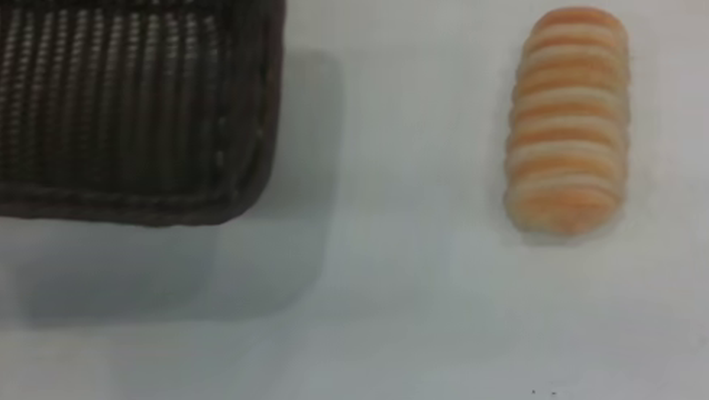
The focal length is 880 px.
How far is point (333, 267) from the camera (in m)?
0.507
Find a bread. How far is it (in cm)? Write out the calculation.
Position in the image: (569, 121)
Endpoints: (507, 119), (629, 125)
Size in the image = sqrt((629 - 507)^2 + (125 - 119)^2) = 122 px
Actual size: about 6.5 cm
Depth = focal length * actual size / size in the image = 880 * 6.5 / 122 = 46.9 cm
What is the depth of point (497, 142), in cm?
52.3
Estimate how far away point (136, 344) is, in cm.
51.1
